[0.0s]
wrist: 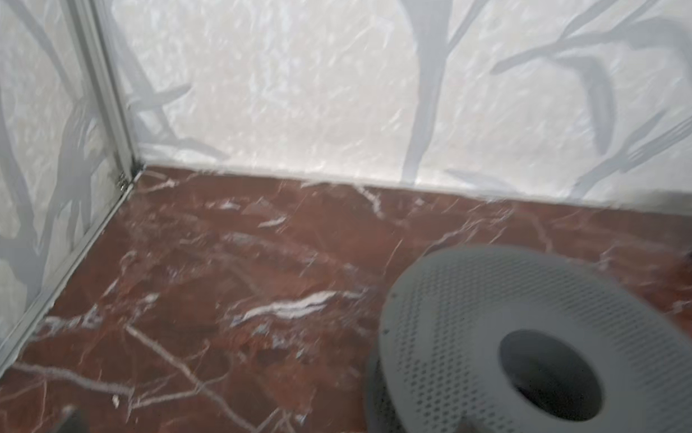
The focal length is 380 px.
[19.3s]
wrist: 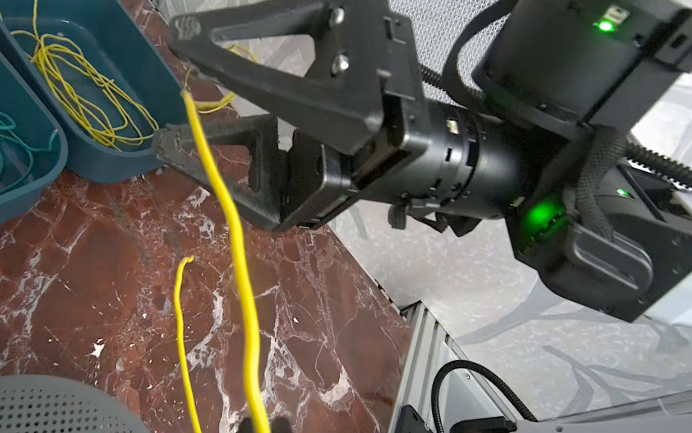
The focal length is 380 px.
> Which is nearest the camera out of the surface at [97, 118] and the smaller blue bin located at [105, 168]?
The smaller blue bin located at [105, 168].
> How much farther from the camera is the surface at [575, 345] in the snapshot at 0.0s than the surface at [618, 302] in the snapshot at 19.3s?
43 millimeters.
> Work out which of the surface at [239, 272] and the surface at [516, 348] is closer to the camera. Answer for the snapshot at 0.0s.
The surface at [516, 348].
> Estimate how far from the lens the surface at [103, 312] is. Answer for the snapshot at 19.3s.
Approx. 303 millimeters.
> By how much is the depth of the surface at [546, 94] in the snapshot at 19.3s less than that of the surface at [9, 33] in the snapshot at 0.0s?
97 millimeters.
